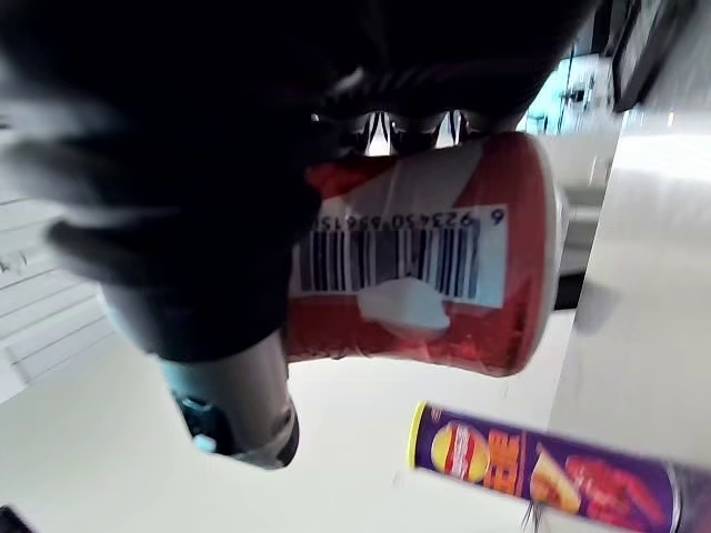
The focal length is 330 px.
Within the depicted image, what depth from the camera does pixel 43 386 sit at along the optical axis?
1351mm

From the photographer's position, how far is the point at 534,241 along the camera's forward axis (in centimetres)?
7.8

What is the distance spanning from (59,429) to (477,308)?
1552mm

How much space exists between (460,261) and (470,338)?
0.79 inches

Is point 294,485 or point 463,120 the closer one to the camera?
point 463,120

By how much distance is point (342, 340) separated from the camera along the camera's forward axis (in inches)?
3.69

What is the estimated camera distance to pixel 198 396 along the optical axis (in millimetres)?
72

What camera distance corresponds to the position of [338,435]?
961mm

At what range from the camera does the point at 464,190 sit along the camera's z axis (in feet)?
0.266

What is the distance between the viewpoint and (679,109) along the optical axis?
26.3 centimetres

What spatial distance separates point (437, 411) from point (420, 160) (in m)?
0.295

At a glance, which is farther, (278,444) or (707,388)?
(707,388)

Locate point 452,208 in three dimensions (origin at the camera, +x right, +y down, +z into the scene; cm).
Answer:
(2.6, -1.8, 8.2)

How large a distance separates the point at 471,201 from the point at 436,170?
0.039 ft

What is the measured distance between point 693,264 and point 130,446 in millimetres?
1332

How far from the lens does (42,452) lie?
1.072 metres

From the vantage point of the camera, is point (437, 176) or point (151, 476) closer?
point (437, 176)

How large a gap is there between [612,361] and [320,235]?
16.99 inches

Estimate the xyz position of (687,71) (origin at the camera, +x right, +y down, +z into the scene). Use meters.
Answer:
(0.261, -0.160, 0.248)

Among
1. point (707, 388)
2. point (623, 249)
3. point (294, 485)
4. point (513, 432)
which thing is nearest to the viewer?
point (707, 388)

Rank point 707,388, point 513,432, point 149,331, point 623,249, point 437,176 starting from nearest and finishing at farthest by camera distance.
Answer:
1. point 149,331
2. point 437,176
3. point 707,388
4. point 513,432
5. point 623,249

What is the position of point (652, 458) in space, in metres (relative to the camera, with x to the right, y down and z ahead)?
(0.237, 0.138, 0.255)

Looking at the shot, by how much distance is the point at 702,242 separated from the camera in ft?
0.702
